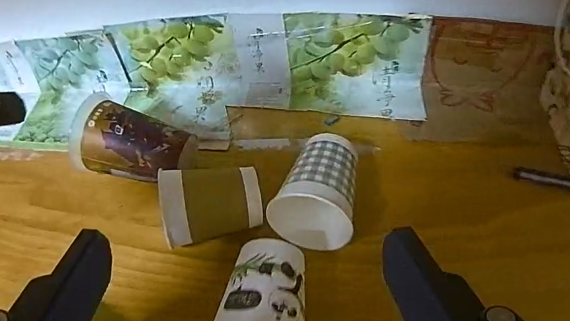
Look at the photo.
> If the image is covered over from the bottom upward, is the printed plastic cup at (310, 210) hidden before the leaf-print paper cup at (113, 140)?
yes
> If the leaf-print paper cup at (113, 140) and the printed plastic cup at (310, 210) were both pushed rightward across the camera's view, which of the printed plastic cup at (310, 210) or the leaf-print paper cup at (113, 140) would be in the lead?
the printed plastic cup
> Which way, right or left in the camera view, would the printed plastic cup at (310, 210) need to slide to close the horizontal gap with the leaf-print paper cup at (113, 140)?
left
